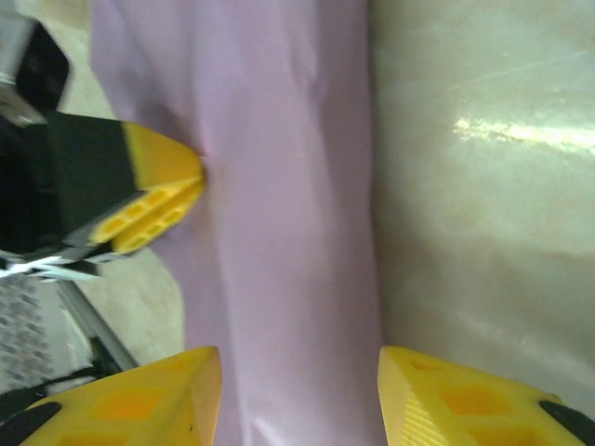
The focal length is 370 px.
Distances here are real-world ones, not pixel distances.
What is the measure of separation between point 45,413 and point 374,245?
10.3cm

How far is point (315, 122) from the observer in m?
0.107

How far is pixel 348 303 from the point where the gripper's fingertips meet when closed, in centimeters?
3.1

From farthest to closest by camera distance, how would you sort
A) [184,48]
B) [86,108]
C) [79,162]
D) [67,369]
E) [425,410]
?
[67,369]
[86,108]
[184,48]
[79,162]
[425,410]

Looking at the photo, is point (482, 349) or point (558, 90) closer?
point (558, 90)

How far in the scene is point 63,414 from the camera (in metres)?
0.061

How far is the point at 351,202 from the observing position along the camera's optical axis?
0.379 ft

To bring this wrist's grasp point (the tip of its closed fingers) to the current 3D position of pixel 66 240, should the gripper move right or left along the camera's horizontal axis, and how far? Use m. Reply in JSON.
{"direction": "left", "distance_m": 0.098}

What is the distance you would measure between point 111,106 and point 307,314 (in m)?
0.259

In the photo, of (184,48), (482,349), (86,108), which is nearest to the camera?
(482,349)

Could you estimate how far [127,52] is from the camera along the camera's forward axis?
0.246m

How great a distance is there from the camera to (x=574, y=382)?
0.310 feet

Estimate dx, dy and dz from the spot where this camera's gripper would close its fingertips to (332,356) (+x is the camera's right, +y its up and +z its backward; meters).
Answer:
(0.011, -0.008, -0.028)

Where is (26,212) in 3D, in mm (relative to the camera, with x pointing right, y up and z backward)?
(-117, 6, -156)

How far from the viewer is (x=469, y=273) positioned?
0.357 feet

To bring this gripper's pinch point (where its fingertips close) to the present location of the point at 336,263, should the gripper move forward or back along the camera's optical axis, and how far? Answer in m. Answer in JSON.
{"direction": "forward", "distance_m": 0.023}

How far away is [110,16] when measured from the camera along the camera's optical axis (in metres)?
0.258

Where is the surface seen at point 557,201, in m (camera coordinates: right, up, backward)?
(0.064, 0.006, -0.089)

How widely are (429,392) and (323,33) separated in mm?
94

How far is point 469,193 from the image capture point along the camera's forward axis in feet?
0.341

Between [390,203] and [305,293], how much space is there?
4.2 centimetres

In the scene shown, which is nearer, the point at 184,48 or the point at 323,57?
the point at 323,57

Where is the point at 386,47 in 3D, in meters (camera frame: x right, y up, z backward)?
(0.027, 0.055, -0.112)

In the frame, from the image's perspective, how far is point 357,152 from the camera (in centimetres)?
11.6

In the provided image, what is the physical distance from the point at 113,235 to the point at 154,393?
0.415ft

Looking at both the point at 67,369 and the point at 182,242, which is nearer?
the point at 182,242

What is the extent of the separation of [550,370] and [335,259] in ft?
0.217
